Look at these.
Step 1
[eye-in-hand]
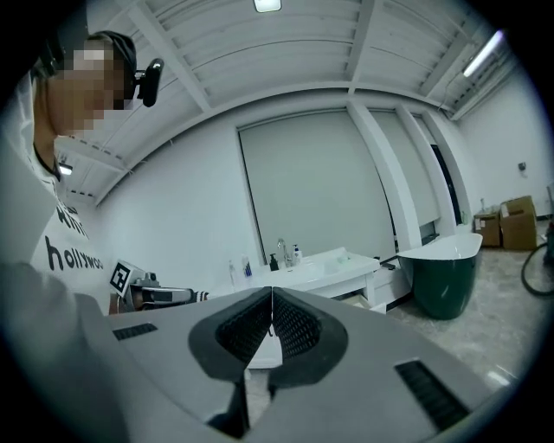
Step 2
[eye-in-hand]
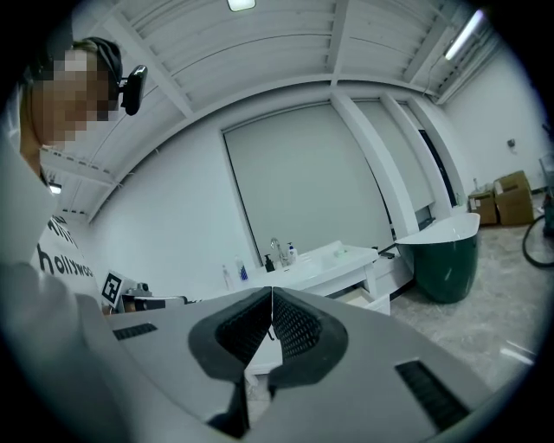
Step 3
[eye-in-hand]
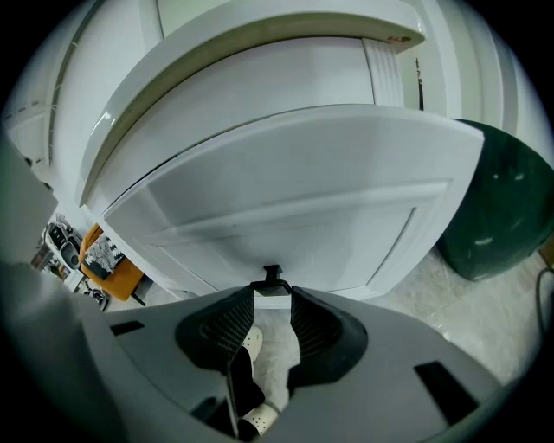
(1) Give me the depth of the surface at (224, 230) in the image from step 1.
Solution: roughly 1.20 m
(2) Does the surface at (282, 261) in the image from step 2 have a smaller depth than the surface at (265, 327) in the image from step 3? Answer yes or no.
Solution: no
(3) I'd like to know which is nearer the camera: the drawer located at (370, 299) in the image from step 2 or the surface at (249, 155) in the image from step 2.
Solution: the drawer located at (370, 299) in the image from step 2
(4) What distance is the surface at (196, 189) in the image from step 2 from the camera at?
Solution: roughly 1.22 m
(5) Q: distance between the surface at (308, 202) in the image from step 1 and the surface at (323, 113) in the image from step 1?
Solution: roughly 1.25 m
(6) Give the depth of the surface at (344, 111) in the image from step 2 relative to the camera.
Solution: roughly 1.22 m
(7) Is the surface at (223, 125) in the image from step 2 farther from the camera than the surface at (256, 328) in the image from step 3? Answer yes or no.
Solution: yes
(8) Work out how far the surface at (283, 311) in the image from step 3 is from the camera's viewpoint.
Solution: roughly 0.51 m
